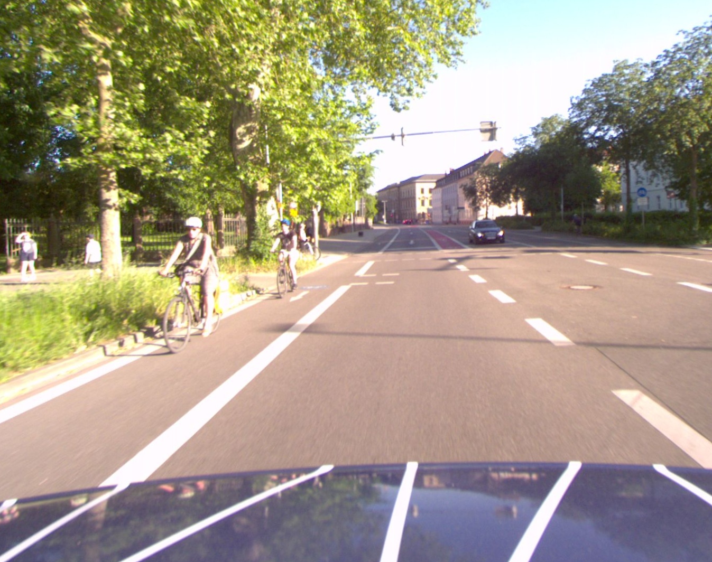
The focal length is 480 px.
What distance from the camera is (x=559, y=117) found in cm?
4159

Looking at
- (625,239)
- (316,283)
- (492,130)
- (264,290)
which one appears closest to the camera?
(264,290)

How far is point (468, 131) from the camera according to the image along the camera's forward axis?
20.3 meters

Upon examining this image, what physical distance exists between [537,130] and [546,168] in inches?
166

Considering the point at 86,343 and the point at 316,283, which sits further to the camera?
the point at 316,283

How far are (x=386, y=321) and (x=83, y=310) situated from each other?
456cm

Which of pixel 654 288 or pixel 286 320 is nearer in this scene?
pixel 286 320

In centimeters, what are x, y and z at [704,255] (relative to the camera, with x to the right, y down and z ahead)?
(1391, -91, 1752)

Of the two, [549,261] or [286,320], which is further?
[549,261]

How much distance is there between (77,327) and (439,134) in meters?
16.5

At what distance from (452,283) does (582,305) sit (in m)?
4.13

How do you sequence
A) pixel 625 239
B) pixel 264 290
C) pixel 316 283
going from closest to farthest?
1. pixel 264 290
2. pixel 316 283
3. pixel 625 239

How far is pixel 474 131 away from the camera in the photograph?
20198 mm

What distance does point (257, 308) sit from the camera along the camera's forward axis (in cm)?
1076

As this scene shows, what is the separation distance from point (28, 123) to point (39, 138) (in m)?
1.26

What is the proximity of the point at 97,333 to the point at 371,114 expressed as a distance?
14.3 metres

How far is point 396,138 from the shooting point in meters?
20.8

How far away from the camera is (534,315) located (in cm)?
794

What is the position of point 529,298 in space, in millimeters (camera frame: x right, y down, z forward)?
(3639, 354, 9646)

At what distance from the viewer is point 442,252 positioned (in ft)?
78.3

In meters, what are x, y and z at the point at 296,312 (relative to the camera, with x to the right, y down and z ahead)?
(-1.07, 0.58, 9.77)

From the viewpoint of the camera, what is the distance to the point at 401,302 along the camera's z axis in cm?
998

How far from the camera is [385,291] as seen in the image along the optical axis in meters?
11.9
